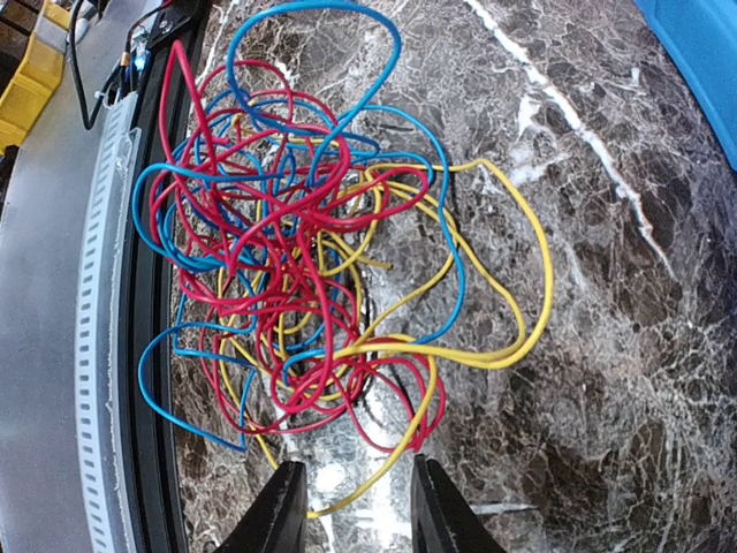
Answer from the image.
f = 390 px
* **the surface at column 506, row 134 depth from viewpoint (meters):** 0.147
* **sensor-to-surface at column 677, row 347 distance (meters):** 0.105
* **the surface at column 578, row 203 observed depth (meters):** 0.130
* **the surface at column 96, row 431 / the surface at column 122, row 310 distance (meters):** 0.093
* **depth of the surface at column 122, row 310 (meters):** 0.230
